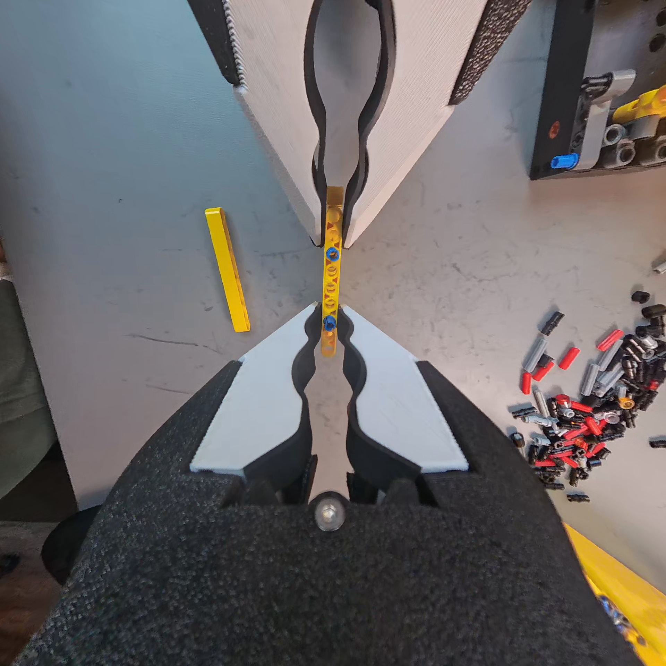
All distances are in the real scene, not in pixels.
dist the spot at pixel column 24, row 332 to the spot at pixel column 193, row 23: 21 centimeters
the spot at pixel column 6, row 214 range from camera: 15 centimeters
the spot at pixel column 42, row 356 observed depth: 18 centimeters
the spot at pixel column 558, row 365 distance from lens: 19 centimeters
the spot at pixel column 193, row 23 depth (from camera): 13 centimeters
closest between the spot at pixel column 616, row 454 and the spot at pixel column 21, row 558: The spot at pixel column 616, row 454
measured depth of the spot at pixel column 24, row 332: 18 centimeters
